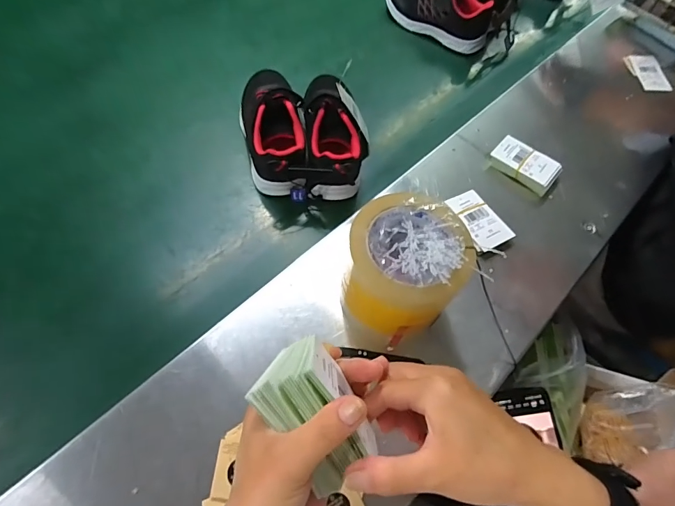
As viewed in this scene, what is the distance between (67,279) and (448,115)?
53.9 cm

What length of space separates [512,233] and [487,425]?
0.301 metres

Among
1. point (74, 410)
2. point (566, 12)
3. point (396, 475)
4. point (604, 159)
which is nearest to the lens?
point (396, 475)

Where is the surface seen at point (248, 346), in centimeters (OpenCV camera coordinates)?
(-8.6, 9.2, 39.5)

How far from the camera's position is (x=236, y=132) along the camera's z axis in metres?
0.549

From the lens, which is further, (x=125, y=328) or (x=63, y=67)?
(x=63, y=67)

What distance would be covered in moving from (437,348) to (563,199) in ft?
0.916

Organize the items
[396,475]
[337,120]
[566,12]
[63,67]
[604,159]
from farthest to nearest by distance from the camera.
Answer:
[566,12]
[604,159]
[63,67]
[337,120]
[396,475]

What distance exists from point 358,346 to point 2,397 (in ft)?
1.114

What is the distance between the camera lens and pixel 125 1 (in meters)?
0.689

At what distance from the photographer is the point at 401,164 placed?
55.1 cm

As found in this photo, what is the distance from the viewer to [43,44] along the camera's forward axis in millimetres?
628

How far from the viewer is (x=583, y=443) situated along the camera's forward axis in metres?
0.495

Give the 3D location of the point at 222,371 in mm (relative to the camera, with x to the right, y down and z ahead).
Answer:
(-108, 112, 380)

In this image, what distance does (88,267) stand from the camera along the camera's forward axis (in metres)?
0.447

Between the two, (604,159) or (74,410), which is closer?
(74,410)

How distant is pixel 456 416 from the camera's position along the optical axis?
23.5 centimetres

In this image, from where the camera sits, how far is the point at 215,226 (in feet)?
1.593

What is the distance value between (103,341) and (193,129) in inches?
11.51

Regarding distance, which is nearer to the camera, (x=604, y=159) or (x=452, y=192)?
(x=452, y=192)

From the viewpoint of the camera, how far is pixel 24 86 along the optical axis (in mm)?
586

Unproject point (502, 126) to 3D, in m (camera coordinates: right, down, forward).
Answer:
(0.234, -0.179, 0.569)

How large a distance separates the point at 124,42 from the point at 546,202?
0.685m
